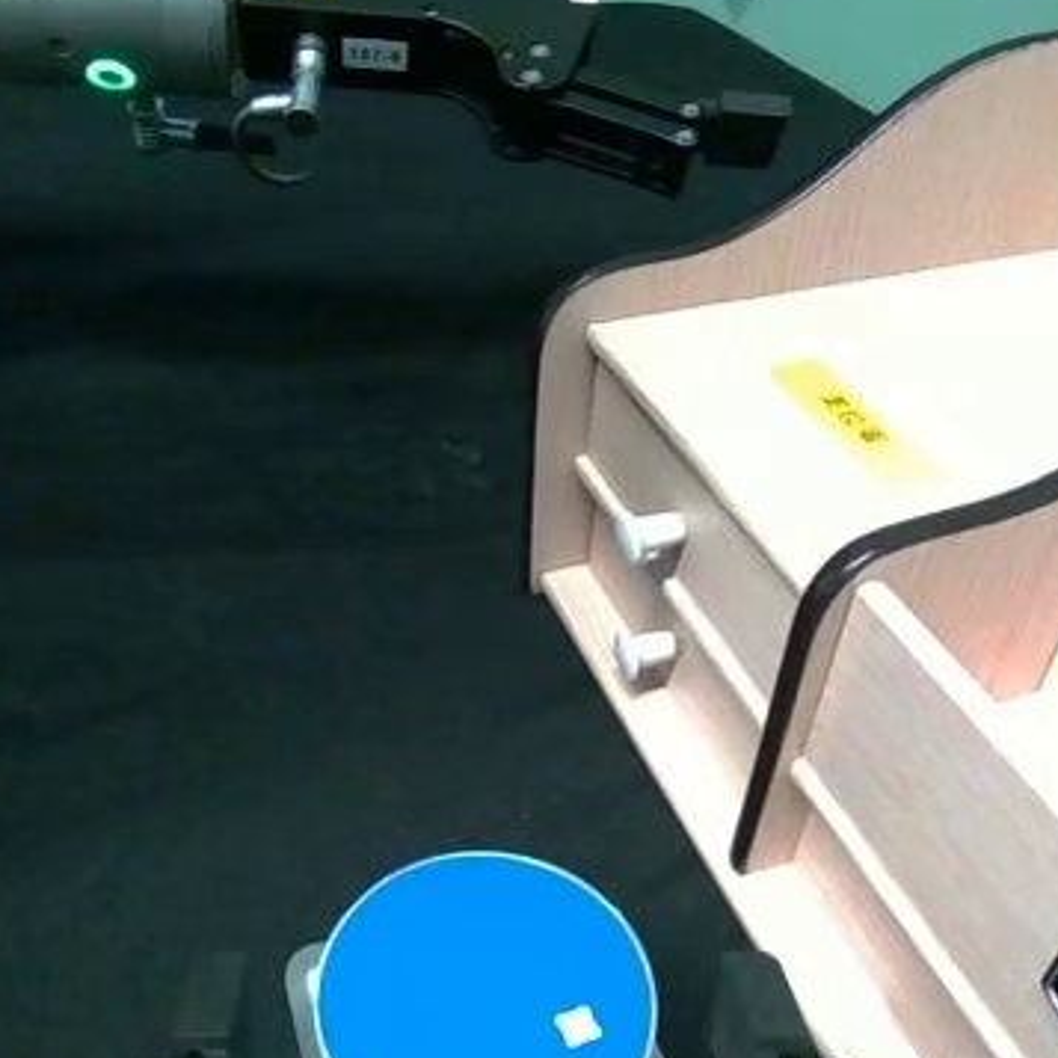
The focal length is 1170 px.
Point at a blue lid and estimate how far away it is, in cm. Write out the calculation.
Location: (487, 991)
Edges: (318, 1004), (653, 1004)
Span in the image = 653 - 318 = 335 px
True span ≈ 5.1 cm
Depth = focal length × true span / span in the image = 1170 × 5.1 / 335 = 17.8 cm
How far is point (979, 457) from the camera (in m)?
0.24
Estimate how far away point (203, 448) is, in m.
0.39
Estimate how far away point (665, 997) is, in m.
0.24
